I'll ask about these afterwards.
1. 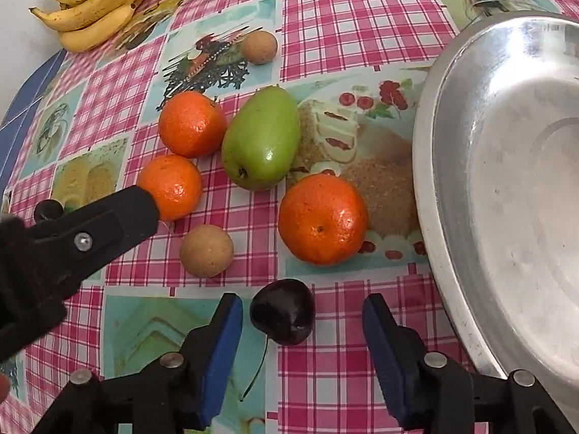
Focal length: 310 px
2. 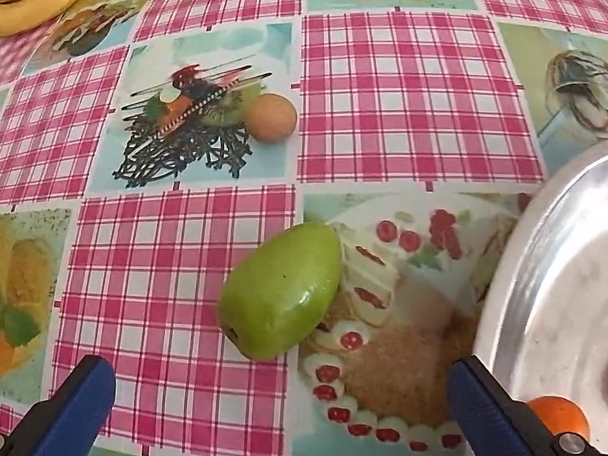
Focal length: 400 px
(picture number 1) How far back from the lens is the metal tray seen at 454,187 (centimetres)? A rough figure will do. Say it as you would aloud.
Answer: twelve centimetres
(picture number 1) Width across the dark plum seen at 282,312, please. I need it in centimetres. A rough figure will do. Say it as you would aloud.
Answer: three centimetres
